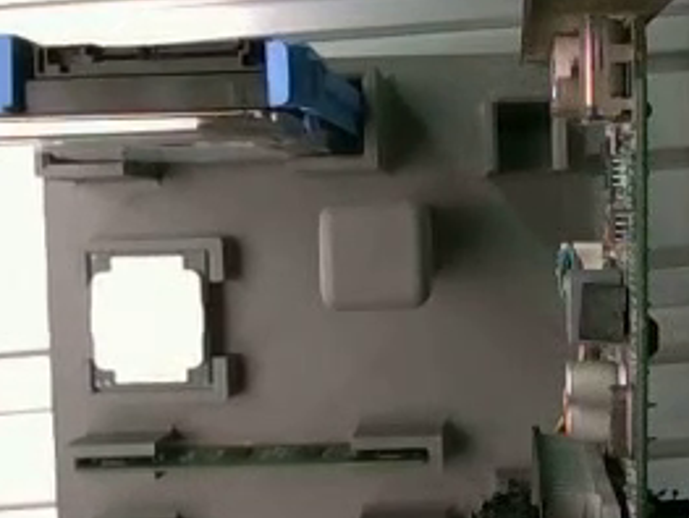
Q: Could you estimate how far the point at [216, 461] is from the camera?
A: 41.2 centimetres
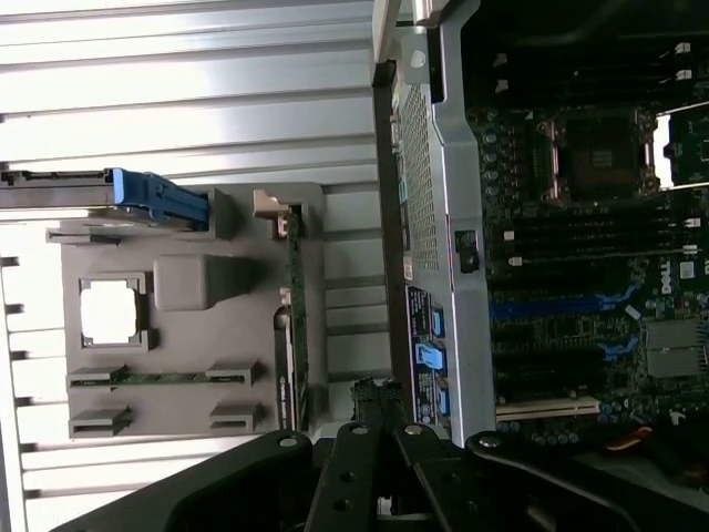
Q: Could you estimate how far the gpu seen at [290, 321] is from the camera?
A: 29.1 centimetres
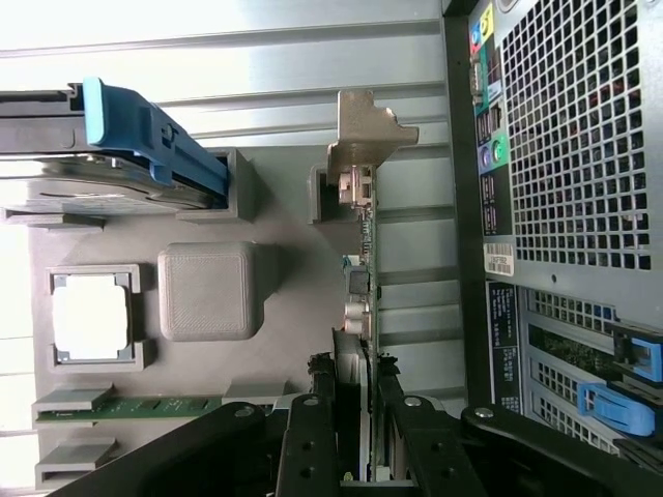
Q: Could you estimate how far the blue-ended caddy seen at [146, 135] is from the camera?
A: 11.2 centimetres
